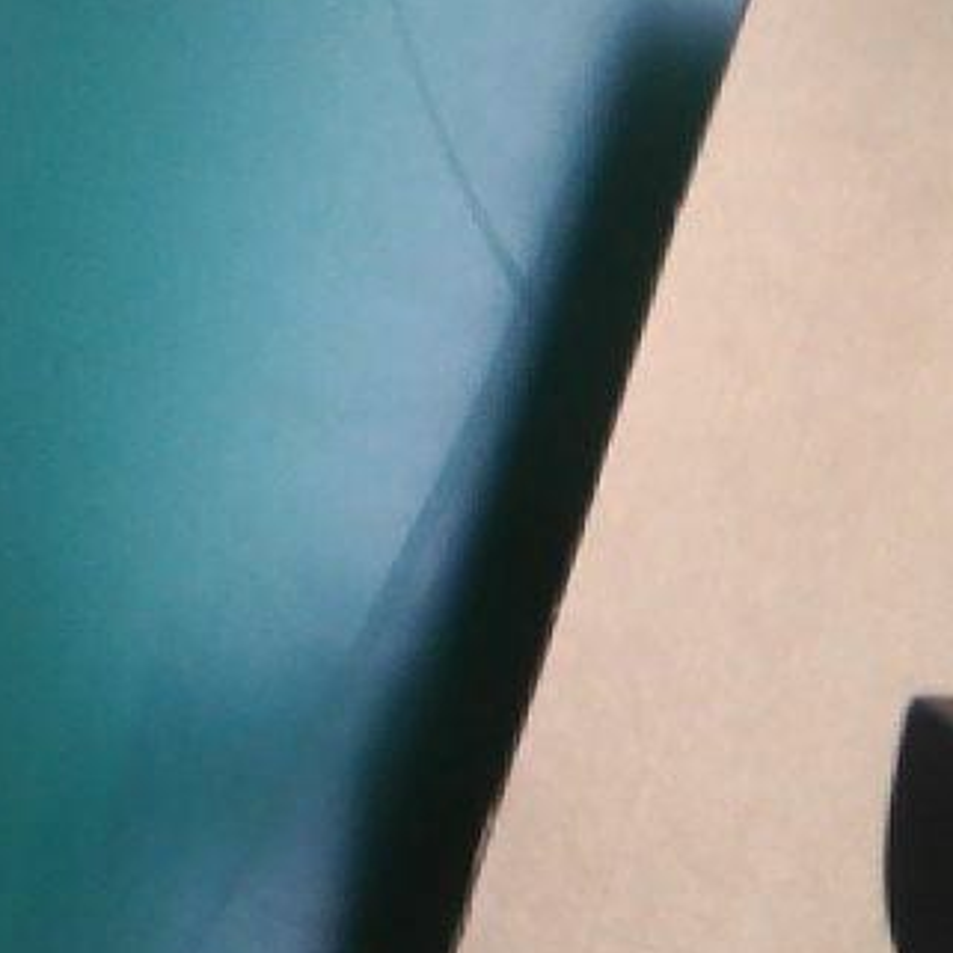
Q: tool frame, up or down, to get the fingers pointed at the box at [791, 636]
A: down
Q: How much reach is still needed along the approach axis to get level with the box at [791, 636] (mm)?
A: roughly 116mm
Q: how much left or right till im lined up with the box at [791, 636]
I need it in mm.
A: right by 76mm
